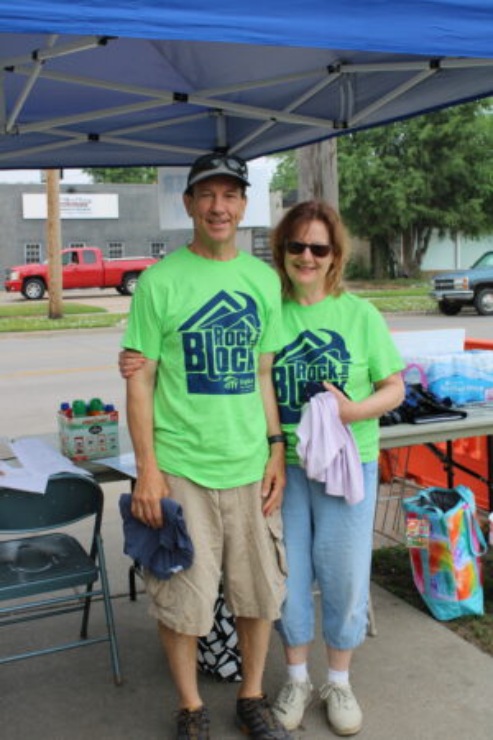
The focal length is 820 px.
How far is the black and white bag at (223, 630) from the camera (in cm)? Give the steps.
Endpoints: (222, 586), (224, 682)
Actual size ≈ 39.0 cm
Apparent size = sqrt((224 - 222)^2 + (682 - 586)^2) = 96 px
Depth = focal length * actual size / apparent size = 820 * 39.0 / 96 = 333.1 cm
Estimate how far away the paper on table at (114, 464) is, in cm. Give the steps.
Endpoints: (97, 461), (135, 461)
Actual size ≈ 15.6 cm
Apparent size = 135 - 97 = 38 px
Depth = focal length * actual size / apparent size = 820 * 15.6 / 38 = 336.6 cm
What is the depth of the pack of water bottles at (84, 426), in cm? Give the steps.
Endpoints: (90, 399), (90, 461)
Actual size ≈ 26.6 cm
Apparent size = 461 - 399 = 62 px
Depth = focal length * actual size / apparent size = 820 * 26.6 / 62 = 351.8 cm
